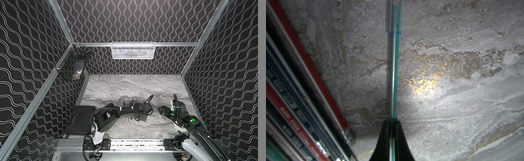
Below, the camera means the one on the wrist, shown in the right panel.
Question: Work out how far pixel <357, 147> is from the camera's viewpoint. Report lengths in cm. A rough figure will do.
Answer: 10

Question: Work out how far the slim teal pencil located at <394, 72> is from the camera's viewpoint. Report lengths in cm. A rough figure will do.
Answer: 9

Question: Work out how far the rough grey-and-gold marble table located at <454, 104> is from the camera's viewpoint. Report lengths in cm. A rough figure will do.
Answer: 10

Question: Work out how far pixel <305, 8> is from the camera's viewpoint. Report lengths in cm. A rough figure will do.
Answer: 8

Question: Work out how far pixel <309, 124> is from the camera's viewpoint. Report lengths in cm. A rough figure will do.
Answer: 9

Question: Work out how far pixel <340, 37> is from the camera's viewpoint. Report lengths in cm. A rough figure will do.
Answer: 8

